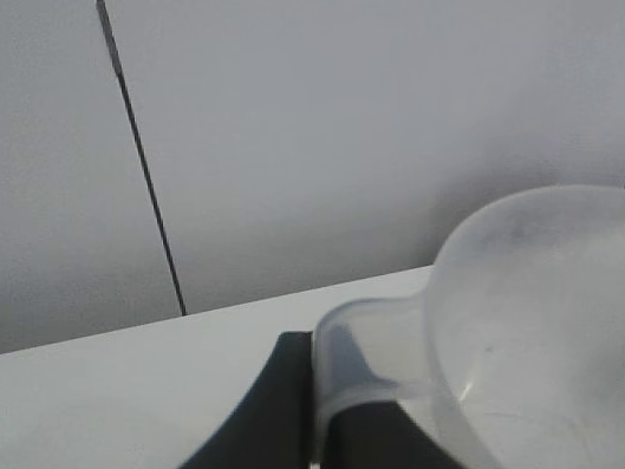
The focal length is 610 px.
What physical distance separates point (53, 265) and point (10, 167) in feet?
0.27

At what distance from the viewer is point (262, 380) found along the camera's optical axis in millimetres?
98

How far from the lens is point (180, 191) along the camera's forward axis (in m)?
0.46

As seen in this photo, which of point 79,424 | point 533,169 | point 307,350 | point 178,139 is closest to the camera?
point 307,350

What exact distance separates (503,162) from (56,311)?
38.4 cm

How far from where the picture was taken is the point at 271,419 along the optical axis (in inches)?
3.39

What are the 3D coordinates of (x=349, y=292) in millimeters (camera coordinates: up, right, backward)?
(-40, 26, -426)

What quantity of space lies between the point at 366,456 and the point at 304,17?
38.4 centimetres

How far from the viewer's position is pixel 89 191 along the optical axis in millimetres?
438

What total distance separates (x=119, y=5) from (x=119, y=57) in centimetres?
3.2

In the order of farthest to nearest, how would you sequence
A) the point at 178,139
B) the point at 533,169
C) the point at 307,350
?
the point at 533,169, the point at 178,139, the point at 307,350

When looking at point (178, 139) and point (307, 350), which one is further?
point (178, 139)

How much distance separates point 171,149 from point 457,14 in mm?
229

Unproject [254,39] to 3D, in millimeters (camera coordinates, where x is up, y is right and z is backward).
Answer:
(133, -39, -416)

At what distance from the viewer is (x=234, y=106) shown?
1.428 ft

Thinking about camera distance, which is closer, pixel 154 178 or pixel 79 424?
pixel 79 424

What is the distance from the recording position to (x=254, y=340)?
15.41 inches

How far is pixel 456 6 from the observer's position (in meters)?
0.44

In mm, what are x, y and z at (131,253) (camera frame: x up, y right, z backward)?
(-14, -138, -471)

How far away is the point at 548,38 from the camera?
0.47m

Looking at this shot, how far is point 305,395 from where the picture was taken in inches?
3.74

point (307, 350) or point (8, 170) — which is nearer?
point (307, 350)

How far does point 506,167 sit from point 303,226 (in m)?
0.18
